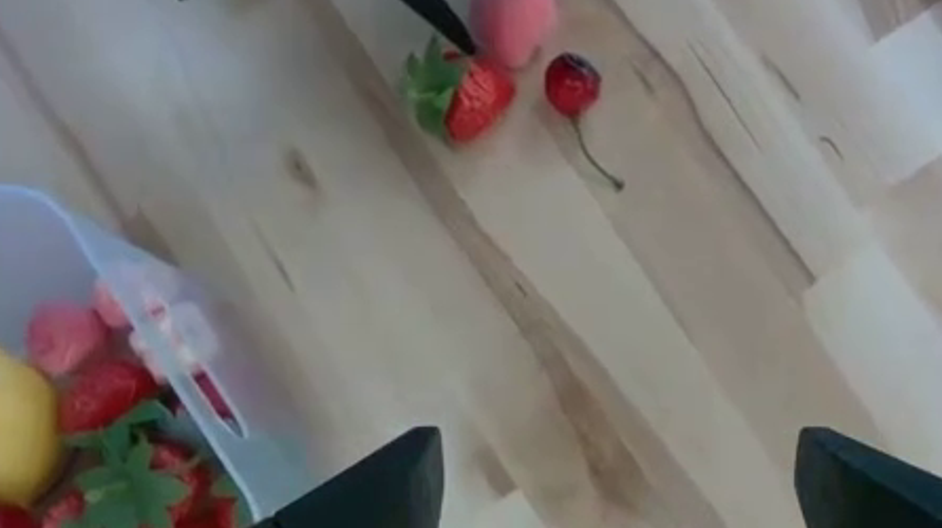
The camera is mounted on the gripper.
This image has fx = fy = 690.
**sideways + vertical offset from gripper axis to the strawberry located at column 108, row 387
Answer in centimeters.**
left by 17.1, then down by 4.3

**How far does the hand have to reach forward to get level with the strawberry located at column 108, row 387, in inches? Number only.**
4.7

